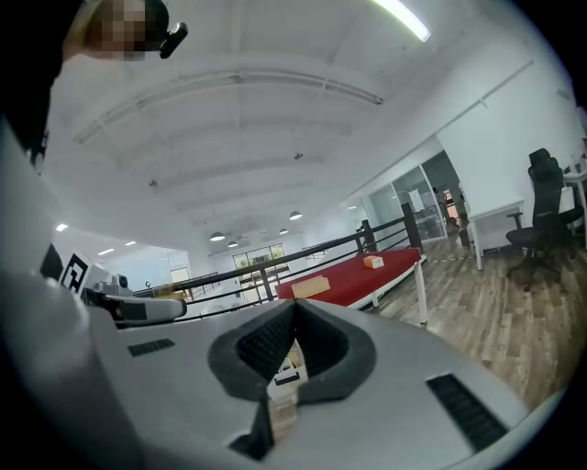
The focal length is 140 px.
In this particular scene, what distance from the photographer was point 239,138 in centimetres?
266.1

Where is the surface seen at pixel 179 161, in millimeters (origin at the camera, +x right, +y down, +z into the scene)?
(-2829, -1698, 2587)

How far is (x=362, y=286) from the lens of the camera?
77.0 centimetres

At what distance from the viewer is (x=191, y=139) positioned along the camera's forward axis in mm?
2177

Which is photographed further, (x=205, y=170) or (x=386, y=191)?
(x=386, y=191)

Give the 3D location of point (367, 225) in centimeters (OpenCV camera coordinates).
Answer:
(208.0, -14.2, 368.2)

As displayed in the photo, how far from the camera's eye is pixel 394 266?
2.803 ft

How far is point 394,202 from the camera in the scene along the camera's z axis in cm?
439.0

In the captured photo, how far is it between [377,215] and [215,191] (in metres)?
6.28

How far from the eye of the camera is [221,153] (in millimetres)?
2963

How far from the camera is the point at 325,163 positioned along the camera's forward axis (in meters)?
4.56

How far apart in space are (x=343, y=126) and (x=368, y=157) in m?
1.04

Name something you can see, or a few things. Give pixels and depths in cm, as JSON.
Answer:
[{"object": "container", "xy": [311, 286], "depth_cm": 84.4}]

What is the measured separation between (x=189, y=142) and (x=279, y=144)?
2.16 m

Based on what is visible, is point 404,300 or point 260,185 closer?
point 404,300

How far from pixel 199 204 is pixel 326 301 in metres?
5.53

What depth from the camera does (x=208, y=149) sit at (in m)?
2.67

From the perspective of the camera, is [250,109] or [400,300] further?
[250,109]
